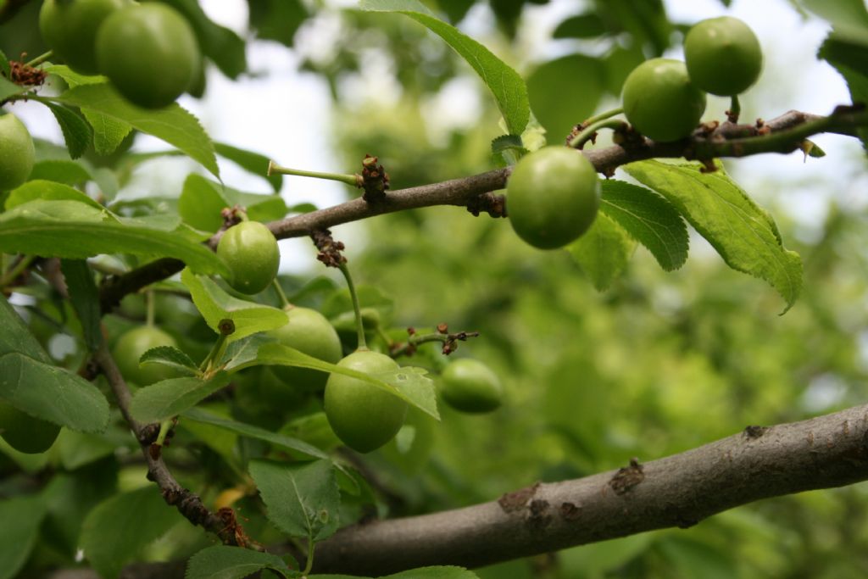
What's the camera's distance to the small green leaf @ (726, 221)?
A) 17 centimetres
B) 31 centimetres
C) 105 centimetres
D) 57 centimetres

B) 31 centimetres

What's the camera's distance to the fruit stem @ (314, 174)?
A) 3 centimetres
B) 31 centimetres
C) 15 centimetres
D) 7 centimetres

B) 31 centimetres

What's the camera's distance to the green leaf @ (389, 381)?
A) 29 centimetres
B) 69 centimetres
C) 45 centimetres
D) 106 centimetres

A) 29 centimetres

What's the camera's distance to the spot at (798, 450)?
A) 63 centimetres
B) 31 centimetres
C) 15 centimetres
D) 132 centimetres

B) 31 centimetres

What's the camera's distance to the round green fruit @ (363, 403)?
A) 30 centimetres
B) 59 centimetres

A) 30 centimetres

